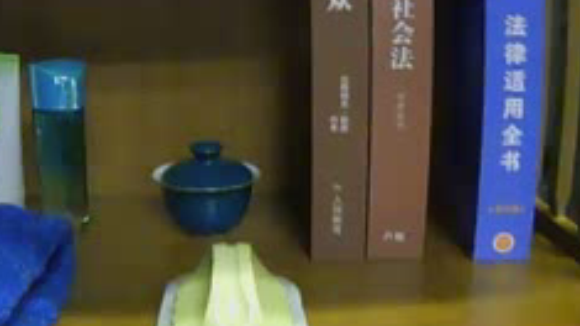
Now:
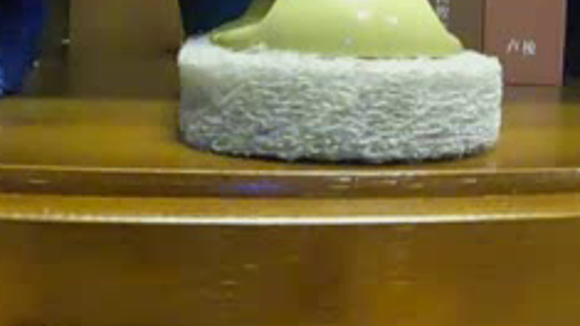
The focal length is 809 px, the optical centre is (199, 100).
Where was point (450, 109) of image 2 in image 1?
out of view
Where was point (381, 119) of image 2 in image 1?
out of view
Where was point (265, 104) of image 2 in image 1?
out of view
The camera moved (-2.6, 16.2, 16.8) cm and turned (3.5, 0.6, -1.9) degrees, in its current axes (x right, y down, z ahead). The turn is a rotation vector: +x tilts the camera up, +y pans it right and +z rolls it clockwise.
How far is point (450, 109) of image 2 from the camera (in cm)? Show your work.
Match in image 1: out of view, so can't triangulate
Depth by eye ≈ 15.7 cm
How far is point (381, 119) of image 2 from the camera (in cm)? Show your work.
Match in image 1: out of view, so can't triangulate
Depth by eye ≈ 15.3 cm
